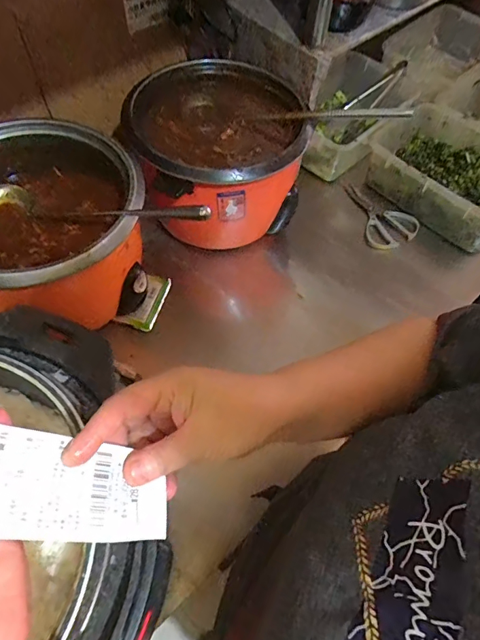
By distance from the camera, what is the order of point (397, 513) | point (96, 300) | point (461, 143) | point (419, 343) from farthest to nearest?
point (461, 143) → point (96, 300) → point (419, 343) → point (397, 513)

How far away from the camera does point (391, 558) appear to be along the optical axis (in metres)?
0.242

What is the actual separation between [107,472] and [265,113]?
74.0 cm

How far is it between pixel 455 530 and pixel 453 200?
0.798 meters

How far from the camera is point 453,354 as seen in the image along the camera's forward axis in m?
0.321

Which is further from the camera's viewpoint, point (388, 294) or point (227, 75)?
point (388, 294)

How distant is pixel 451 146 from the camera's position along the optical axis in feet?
4.061

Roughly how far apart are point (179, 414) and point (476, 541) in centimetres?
17.5

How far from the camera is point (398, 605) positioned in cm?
22.2

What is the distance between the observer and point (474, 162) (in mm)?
1073

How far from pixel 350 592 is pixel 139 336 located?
1.909 ft

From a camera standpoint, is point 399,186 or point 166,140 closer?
point 166,140

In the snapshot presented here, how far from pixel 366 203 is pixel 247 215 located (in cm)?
40.7

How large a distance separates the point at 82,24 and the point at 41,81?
0.123m

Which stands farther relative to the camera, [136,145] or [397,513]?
[136,145]

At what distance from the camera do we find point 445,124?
123.9cm

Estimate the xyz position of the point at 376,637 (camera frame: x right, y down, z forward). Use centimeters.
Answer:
(6.8, 15.9, 21.8)

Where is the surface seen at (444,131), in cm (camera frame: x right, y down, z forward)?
(58.9, -54.2, 124.6)

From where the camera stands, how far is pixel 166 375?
0.279 m

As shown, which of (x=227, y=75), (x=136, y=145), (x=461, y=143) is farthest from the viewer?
(x=461, y=143)

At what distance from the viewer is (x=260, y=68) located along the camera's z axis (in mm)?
855

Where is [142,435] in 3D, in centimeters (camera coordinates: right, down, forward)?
(-6.8, 8.0, 30.0)

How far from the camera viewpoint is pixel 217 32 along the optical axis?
34.08 inches
